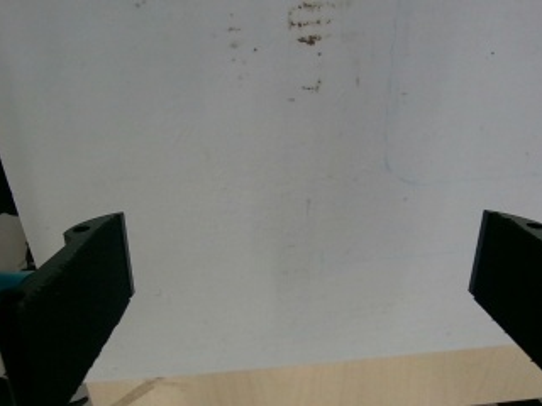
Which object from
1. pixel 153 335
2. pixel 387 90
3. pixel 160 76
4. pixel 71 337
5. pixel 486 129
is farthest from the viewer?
pixel 153 335

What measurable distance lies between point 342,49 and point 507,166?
17.9 cm

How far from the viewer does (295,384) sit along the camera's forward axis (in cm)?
41.8

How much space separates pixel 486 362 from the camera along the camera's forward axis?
432 millimetres

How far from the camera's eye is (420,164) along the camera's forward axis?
0.31 m

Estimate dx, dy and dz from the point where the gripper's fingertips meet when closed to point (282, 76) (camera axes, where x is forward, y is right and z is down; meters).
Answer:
(0.159, 0.002, -0.099)

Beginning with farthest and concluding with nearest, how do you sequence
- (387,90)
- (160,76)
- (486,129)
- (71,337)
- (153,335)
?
(153,335) > (486,129) > (387,90) > (160,76) > (71,337)

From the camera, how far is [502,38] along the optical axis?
27.8cm

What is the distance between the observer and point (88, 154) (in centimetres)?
27.7

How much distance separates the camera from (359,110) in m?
0.29

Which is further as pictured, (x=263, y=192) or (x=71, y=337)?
(x=263, y=192)

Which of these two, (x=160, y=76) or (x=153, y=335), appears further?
(x=153, y=335)

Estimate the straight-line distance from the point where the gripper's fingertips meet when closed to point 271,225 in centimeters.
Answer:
20.6

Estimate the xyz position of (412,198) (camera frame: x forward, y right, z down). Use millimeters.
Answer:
(323, 123, -4)

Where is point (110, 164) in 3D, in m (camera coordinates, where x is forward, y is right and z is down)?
(0.282, -0.125, -0.030)

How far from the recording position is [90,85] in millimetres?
258

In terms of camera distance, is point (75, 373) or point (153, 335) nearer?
point (75, 373)

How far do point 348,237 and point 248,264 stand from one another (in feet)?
0.30

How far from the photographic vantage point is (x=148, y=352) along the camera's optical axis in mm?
359

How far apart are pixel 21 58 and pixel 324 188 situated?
0.794ft

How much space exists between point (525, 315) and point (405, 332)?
1.067ft

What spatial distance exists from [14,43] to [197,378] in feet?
1.16

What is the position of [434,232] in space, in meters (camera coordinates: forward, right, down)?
(0.339, 0.149, 0.027)

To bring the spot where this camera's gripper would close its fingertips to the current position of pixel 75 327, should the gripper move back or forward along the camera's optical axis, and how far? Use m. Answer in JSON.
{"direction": "back", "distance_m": 0.040}

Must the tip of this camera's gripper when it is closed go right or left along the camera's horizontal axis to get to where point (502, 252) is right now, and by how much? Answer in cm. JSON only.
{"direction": "right", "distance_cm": 5.3}

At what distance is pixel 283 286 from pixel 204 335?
94 millimetres

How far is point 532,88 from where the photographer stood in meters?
0.30
